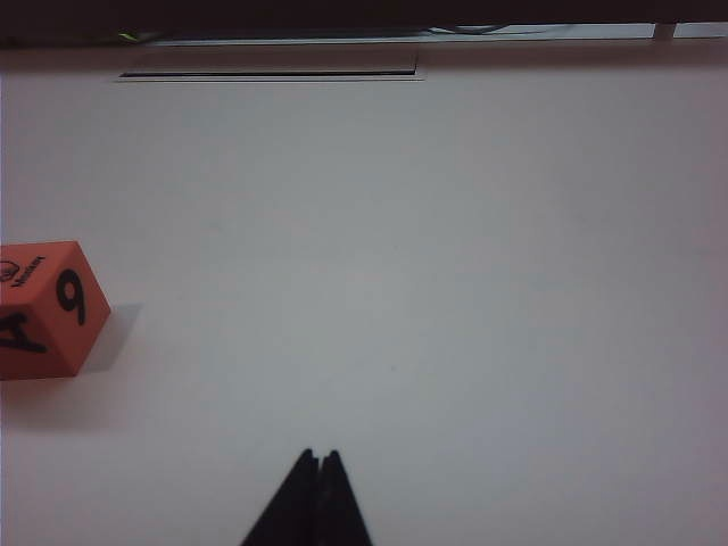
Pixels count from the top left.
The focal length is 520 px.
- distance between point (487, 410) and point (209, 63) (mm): 605
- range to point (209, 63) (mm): 669
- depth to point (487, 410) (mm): 235
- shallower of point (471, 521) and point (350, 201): point (471, 521)
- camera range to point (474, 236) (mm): 342
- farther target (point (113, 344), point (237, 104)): point (237, 104)
